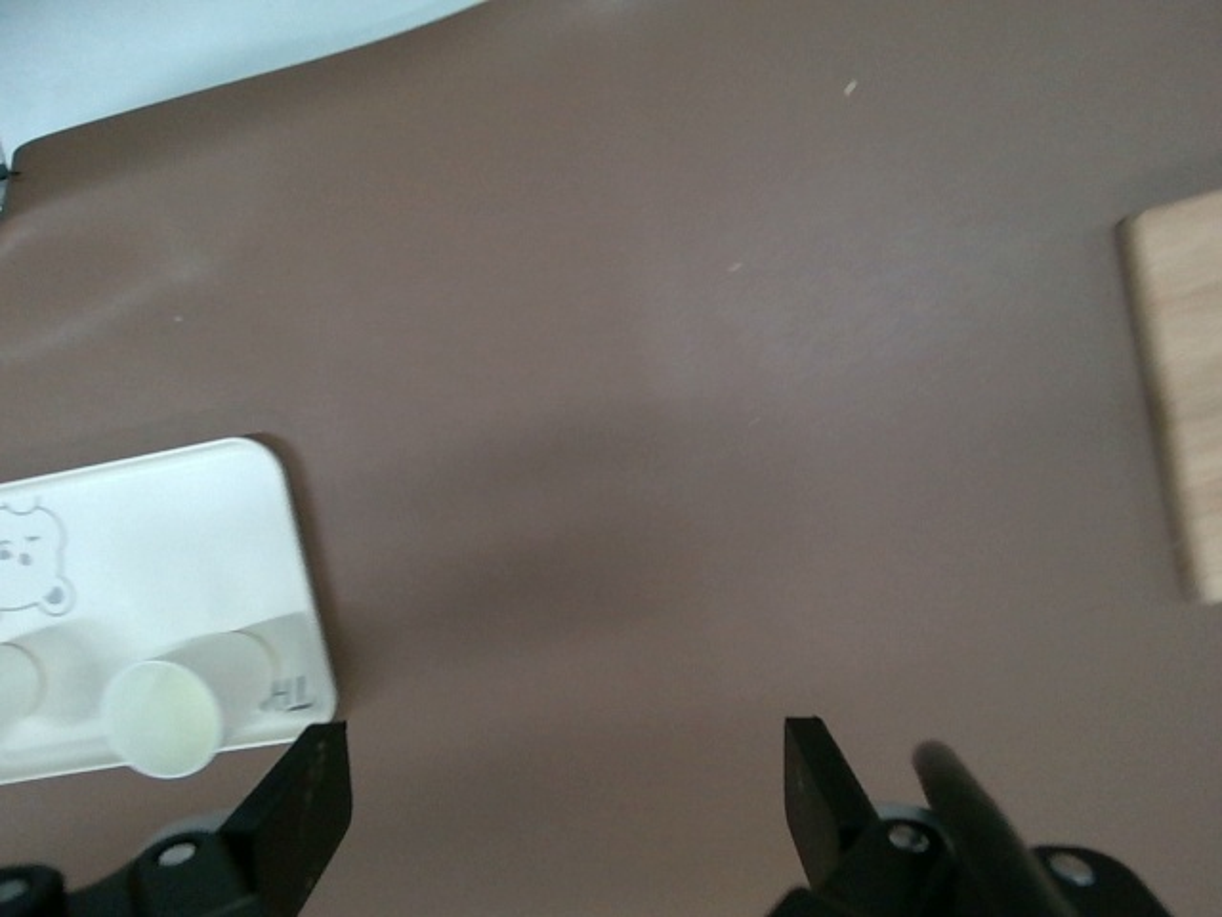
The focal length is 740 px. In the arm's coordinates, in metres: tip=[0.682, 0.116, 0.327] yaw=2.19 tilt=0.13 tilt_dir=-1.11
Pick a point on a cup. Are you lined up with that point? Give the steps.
Cup: pixel (172, 707)
Where the gripper would land: (660, 504)
Offset right in the image ≈ -0.290 m
Offset up in the image ≈ -0.111 m
Image right, in the arm's axes = (cos(yaw), sin(yaw)) = (cos(2.19), sin(2.19)) = (-0.580, 0.814)
Image up, in the arm's axes = (-sin(yaw), cos(yaw)) = (-0.814, -0.580)
Move = offset right × image right + offset up × image up = -0.290 × (-0.580, 0.814) + (-0.111) × (-0.814, -0.580) = (0.259, -0.172) m
Goal = tip + move = (0.682, 0.116) + (0.259, -0.172) = (0.941, -0.056) m
Length of the move = √(0.259² + (-0.172)²) = 0.311 m
Lined up (within 0.02 m)? 0.311 ≥ 0.02, so no
